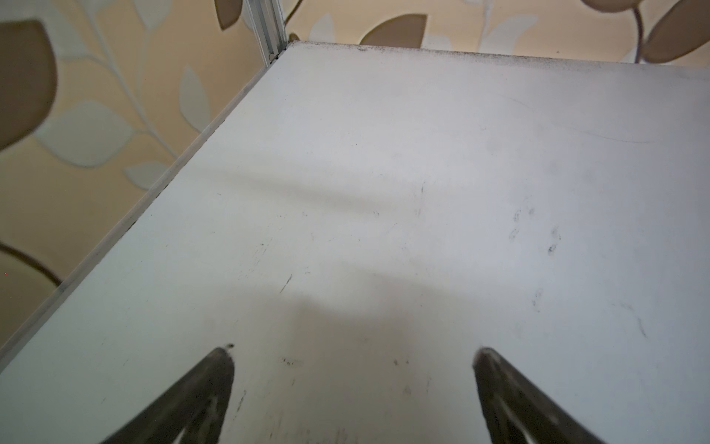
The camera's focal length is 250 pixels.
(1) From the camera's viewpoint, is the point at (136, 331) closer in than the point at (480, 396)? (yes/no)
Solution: no
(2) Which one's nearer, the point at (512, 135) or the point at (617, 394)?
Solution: the point at (617, 394)
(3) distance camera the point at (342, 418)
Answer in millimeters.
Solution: 126 mm
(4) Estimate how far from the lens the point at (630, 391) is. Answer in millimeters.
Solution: 126 mm
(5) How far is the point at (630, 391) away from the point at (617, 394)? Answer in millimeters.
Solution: 7 mm
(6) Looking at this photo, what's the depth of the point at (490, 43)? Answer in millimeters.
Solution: 343 mm
